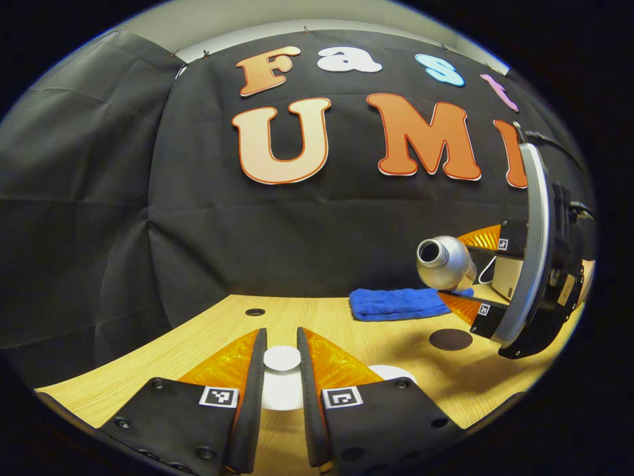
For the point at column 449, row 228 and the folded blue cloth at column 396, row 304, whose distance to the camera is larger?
point at column 449, row 228

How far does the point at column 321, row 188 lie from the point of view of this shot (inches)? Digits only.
21.0

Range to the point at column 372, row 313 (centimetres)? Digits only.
43.8

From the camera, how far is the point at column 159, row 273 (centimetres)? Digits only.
53.1

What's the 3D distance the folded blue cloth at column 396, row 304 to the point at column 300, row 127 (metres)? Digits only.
0.558

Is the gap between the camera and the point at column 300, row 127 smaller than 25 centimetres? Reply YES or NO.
NO

